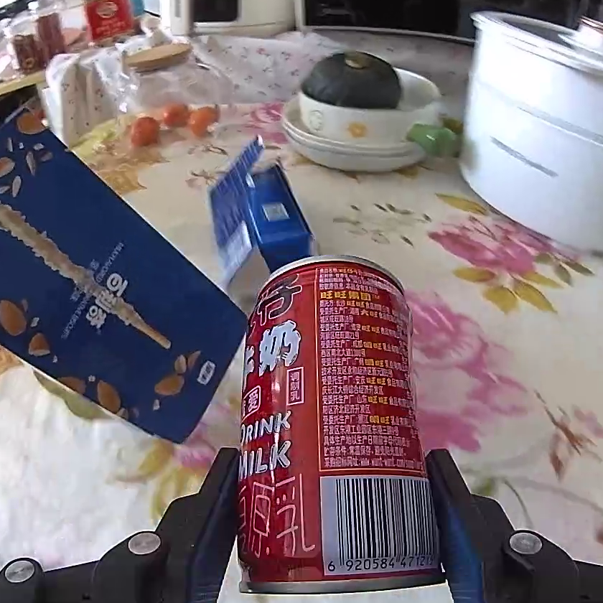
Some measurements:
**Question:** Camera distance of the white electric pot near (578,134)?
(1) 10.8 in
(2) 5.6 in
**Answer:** (1) 10.8 in

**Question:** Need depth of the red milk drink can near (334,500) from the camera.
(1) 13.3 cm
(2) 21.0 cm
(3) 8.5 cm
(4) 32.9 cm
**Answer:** (3) 8.5 cm

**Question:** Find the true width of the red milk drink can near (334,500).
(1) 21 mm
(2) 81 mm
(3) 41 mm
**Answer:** (3) 41 mm

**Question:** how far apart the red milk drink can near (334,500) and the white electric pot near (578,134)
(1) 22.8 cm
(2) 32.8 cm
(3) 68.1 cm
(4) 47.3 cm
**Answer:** (2) 32.8 cm

